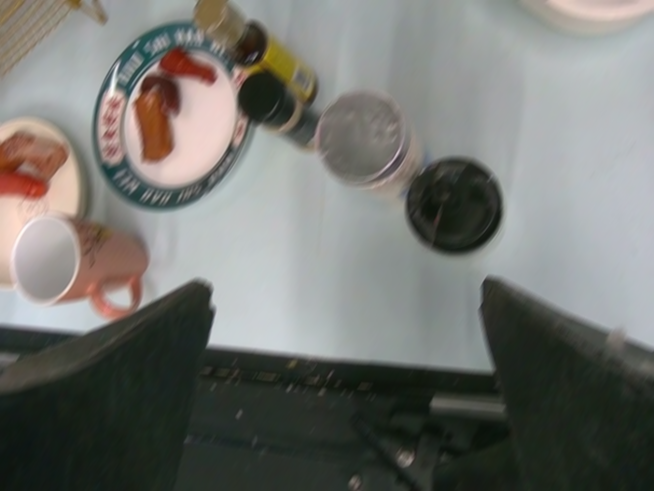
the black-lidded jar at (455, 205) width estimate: 6.0cm
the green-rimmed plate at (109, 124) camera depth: 51.3cm
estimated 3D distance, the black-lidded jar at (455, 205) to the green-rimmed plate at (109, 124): 41.4cm
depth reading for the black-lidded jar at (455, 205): 29.1cm
